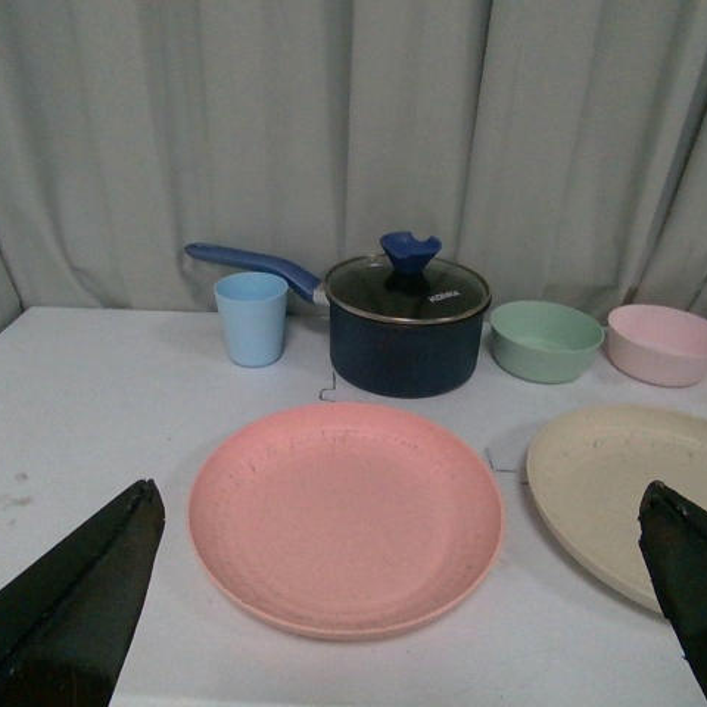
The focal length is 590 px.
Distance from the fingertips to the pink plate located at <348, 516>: 0.35 metres.
